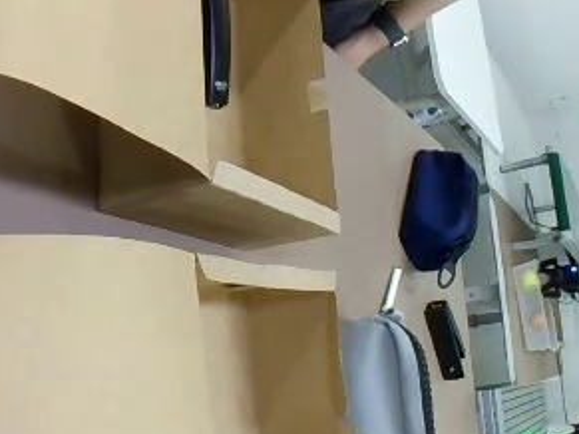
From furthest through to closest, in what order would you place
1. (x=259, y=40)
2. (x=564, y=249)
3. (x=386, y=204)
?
(x=564, y=249), (x=386, y=204), (x=259, y=40)

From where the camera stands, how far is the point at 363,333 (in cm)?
69.1

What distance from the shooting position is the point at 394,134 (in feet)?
3.279

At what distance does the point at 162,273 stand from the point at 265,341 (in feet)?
0.785

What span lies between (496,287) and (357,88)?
52.87 inches

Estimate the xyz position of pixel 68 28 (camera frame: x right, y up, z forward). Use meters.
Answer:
(-0.097, 0.085, 0.303)

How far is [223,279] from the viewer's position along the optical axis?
40.1cm

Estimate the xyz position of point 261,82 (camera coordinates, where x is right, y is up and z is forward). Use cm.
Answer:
(-2.5, 11.9, 62.9)

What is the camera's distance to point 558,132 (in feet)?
11.704

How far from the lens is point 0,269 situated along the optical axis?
26.8cm

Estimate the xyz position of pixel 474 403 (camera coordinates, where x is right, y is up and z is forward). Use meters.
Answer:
(0.307, -0.305, 1.140)

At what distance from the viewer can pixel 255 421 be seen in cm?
56.6

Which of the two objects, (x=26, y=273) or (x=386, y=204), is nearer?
(x=26, y=273)

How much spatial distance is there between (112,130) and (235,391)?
8.89 inches

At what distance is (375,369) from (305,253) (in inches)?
5.08

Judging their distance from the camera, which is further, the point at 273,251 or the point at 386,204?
the point at 386,204

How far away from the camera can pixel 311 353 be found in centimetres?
56.1

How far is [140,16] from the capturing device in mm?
363

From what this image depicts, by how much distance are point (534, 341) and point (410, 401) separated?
5.008 ft

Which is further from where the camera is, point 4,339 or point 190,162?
point 190,162

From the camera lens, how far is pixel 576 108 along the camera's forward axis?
3.548 m

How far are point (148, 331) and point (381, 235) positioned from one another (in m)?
0.573

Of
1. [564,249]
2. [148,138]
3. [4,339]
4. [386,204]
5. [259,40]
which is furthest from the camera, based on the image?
[564,249]
